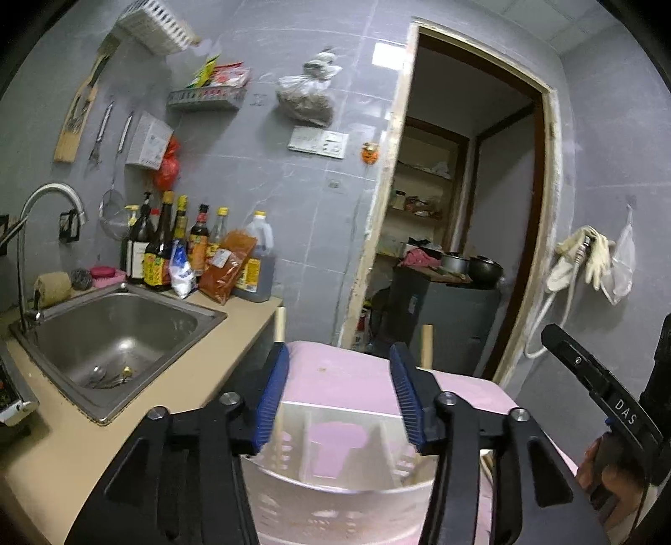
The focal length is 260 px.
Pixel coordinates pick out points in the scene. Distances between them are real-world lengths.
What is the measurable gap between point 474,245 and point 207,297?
1.700m

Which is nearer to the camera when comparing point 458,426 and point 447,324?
point 458,426

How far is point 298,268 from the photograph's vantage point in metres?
0.781

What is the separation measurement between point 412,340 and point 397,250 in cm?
96.2

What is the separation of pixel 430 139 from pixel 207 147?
1888 millimetres

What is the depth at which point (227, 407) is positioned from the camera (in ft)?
0.232

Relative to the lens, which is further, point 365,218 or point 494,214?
point 494,214

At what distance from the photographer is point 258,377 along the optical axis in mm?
91

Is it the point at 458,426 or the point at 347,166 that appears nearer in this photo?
the point at 458,426

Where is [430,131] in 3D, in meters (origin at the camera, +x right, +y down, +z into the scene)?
(0.792, -1.278, 1.795)

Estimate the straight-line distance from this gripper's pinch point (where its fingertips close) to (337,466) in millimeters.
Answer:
199

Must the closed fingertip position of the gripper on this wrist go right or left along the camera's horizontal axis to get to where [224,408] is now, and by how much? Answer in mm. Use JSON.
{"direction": "left", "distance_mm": 36}

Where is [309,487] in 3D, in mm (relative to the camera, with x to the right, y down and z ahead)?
(-14, 102, 98)

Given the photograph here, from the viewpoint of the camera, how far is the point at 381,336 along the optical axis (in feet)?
5.485

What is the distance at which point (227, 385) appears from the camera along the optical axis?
1.248 ft

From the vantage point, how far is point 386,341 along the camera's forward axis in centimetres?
156.4

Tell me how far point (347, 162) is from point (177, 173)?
561 millimetres

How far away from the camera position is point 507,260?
1219mm

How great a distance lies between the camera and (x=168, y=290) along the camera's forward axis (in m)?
0.596

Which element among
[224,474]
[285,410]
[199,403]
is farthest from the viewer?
[199,403]

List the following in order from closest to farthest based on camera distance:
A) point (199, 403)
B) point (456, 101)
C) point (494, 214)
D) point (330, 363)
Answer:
point (199, 403)
point (330, 363)
point (494, 214)
point (456, 101)

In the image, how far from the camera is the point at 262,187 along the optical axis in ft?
2.392

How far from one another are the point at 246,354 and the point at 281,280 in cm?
35.3

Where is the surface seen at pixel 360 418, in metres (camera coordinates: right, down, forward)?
(0.017, 0.102, 0.175)

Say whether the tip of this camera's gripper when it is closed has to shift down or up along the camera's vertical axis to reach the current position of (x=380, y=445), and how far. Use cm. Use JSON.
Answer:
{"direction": "down", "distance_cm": 9.1}

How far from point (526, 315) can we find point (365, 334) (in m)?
1.147

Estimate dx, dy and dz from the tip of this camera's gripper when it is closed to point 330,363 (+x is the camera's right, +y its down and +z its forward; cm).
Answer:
(-1.2, 11.2, 32.4)
